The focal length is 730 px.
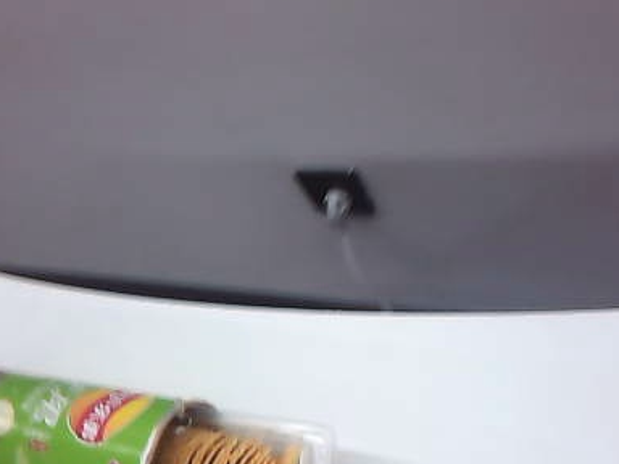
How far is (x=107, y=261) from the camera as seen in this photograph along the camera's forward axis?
135.7 cm

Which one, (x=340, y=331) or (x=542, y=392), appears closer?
(x=542, y=392)

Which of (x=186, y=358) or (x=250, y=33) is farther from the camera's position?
(x=250, y=33)

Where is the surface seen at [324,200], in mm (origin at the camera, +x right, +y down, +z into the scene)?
(20, -40, 947)

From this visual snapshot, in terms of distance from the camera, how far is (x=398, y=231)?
0.95m

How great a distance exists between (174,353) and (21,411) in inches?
4.04

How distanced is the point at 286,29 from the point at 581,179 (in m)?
0.34

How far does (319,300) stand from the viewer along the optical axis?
1.20 m

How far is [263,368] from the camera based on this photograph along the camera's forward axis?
16.91 inches

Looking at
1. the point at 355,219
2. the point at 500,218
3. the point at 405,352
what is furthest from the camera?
the point at 355,219

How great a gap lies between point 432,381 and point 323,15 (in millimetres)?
419

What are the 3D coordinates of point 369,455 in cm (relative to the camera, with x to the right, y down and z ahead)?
(3.1, 11.5, 37.1)

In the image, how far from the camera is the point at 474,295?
1.01m

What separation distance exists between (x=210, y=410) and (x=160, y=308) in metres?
0.12

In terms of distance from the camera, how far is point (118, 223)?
1.20 metres

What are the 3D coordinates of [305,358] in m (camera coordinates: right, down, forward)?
(-0.002, 0.074, 0.422)

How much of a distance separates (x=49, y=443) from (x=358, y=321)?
0.580ft

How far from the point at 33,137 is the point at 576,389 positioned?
0.90 m

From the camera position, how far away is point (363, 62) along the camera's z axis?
725 mm

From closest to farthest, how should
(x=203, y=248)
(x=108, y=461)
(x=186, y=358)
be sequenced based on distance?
1. (x=108, y=461)
2. (x=186, y=358)
3. (x=203, y=248)

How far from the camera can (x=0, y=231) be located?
1.40 metres

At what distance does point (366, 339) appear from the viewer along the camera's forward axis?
414 millimetres

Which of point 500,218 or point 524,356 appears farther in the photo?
point 500,218
